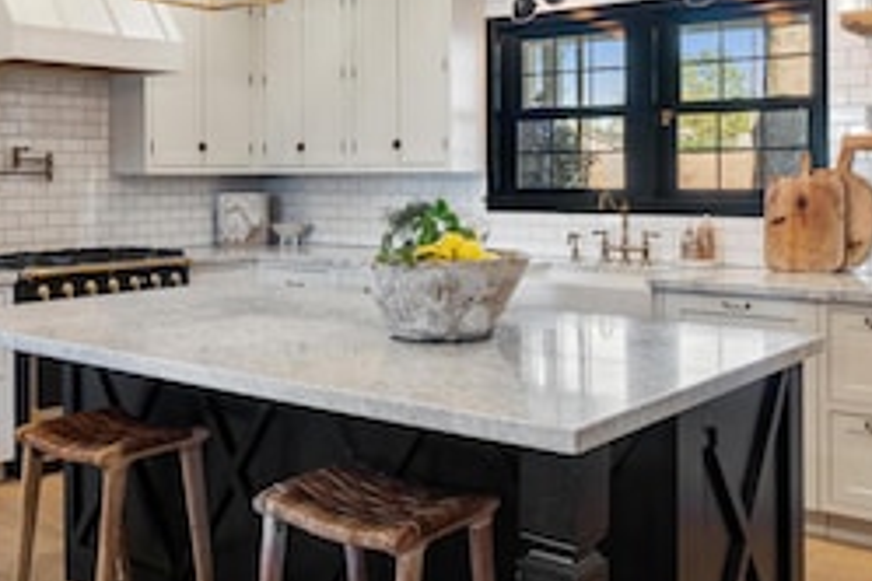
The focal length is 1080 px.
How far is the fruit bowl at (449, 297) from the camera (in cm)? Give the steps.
Edge pixels: (371, 282), (528, 266)
True size ≈ 37.0 cm
Size in pixels = √((528 − 371)² + (282 − 266)²) = 158 px
Distance = focal length × true size / size in pixels = 1080 × 37.0 / 158 = 252.9 cm
